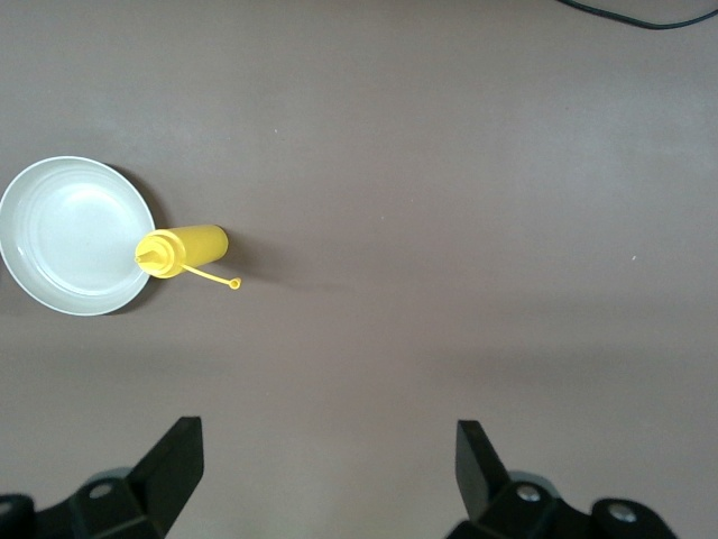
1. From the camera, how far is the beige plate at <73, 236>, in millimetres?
551
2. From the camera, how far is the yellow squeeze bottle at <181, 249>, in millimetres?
422
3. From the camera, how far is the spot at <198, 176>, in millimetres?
543
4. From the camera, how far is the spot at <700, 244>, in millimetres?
547
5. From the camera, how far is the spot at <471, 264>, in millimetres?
555
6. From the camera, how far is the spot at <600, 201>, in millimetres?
541
